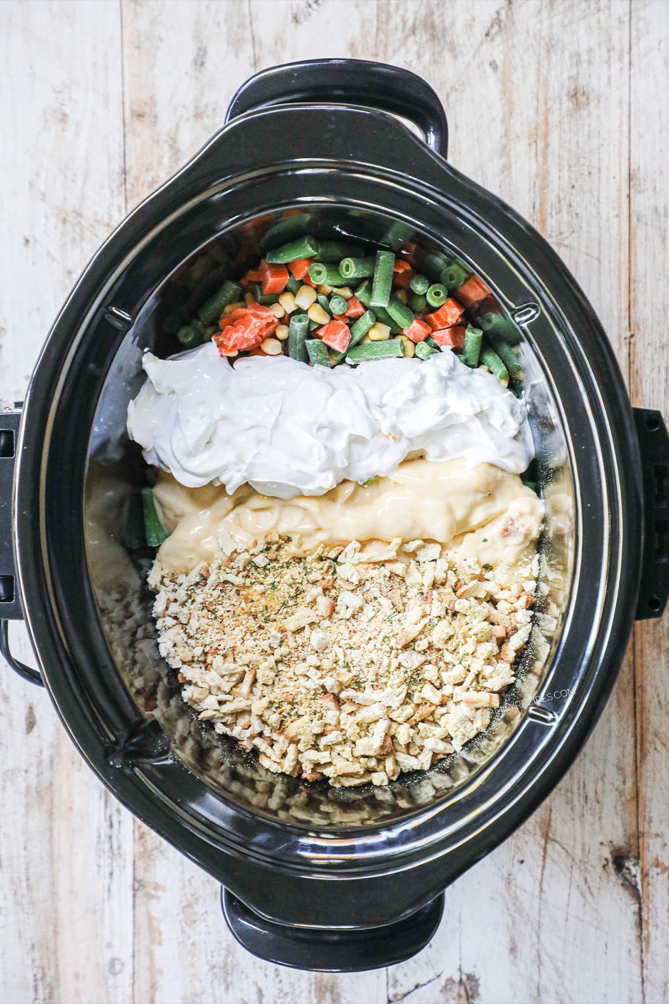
Question: Can you tell me which is farther away, the green bean piece at pixel x=151, y=520 or the slow cooker rim?
Answer: the green bean piece

Question: For a two-finger grasp, how wide is the food in slow cooker at pixel x=341, y=514? [m]
Answer: 0.189 metres

Question: Teleop here, how wide is the slow cooker rim so I can set the jaws? [m]
Answer: 0.223 metres

